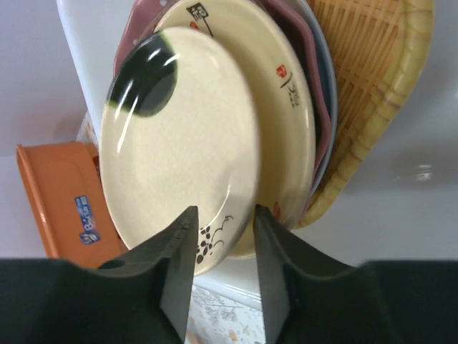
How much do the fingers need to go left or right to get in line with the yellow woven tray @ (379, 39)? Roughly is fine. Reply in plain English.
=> Lining my fingers up with the yellow woven tray takes a sideways move of 8 cm to the right.
